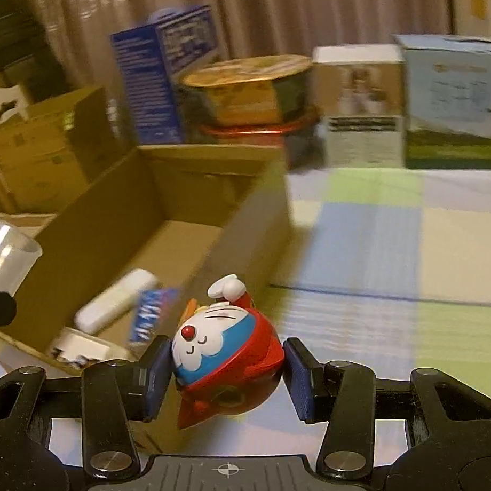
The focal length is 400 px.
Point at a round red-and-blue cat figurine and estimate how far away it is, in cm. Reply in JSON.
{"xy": [227, 349], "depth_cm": 12.3}
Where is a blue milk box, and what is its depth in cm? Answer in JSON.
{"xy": [482, 99], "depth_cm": 47.9}
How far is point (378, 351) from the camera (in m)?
0.362
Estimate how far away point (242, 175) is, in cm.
49.0
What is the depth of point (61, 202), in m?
1.330
